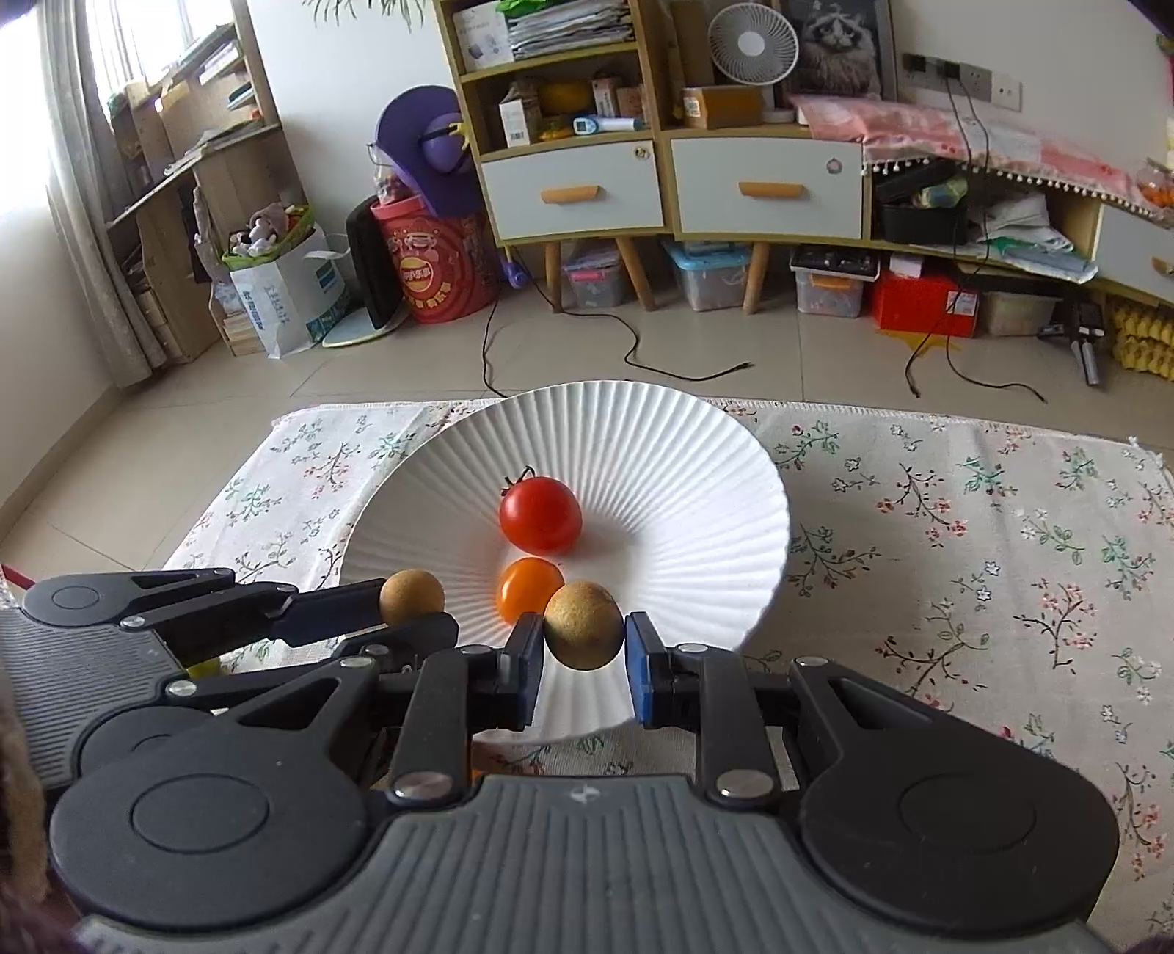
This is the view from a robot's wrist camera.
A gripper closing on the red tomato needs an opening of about 0.04 m.
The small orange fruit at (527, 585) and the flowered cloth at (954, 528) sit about 0.23 m from each other.
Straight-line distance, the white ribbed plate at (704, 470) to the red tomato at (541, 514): 0.08 m.
